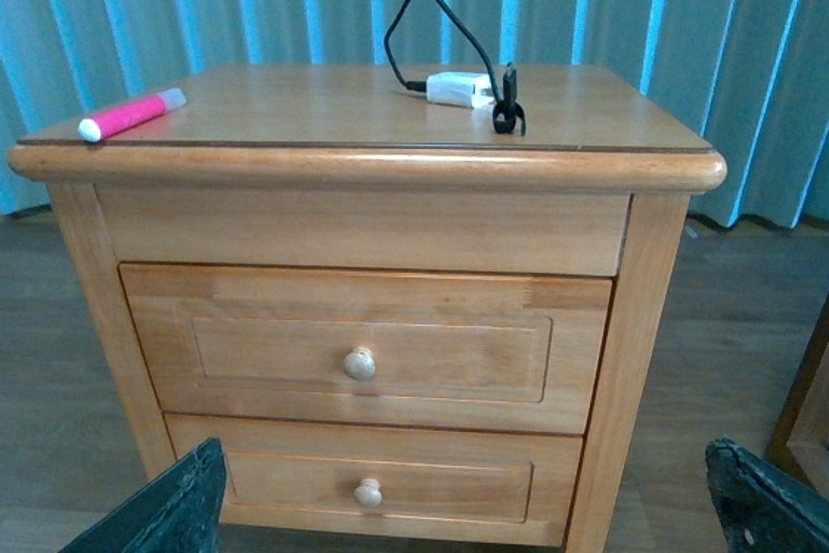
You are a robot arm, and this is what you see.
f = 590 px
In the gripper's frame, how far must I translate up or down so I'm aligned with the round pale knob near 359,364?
Move the gripper 18.4 centimetres down.

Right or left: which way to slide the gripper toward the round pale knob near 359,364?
Left for the round pale knob near 359,364.

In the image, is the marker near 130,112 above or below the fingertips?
In the image, the marker near 130,112 is above the fingertips.

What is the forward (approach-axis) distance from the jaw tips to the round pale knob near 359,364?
About 29.6 centimetres along the axis.

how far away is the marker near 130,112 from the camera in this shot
It's about 43.0 centimetres away.

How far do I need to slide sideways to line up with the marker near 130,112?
For the marker near 130,112: 21.4 centimetres left.

